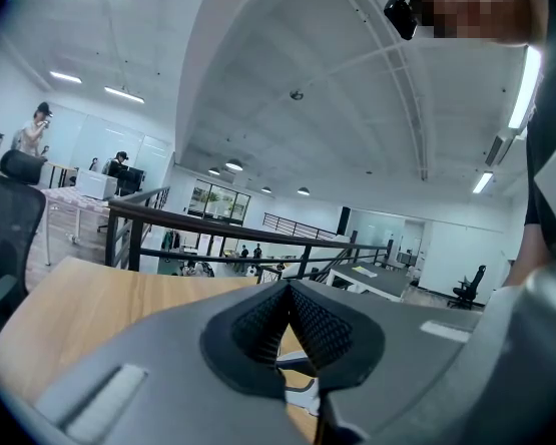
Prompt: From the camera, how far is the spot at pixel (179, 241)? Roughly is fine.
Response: 6.75 meters.

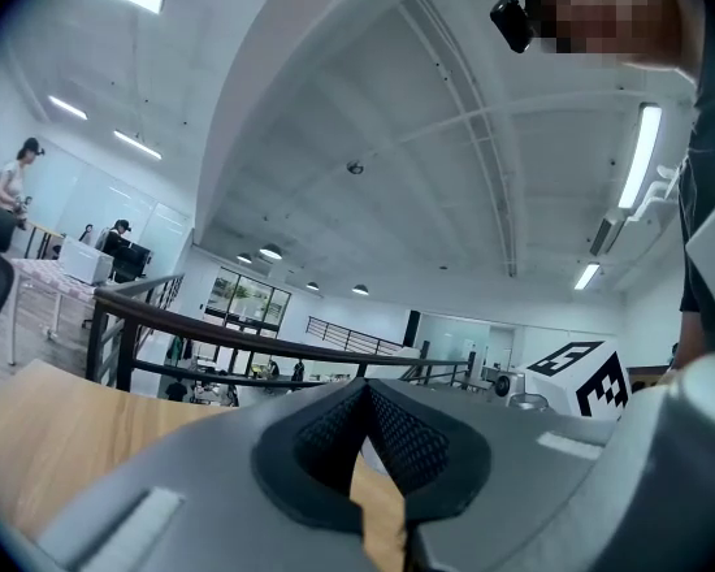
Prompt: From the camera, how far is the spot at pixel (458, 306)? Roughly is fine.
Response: 5.03 meters.

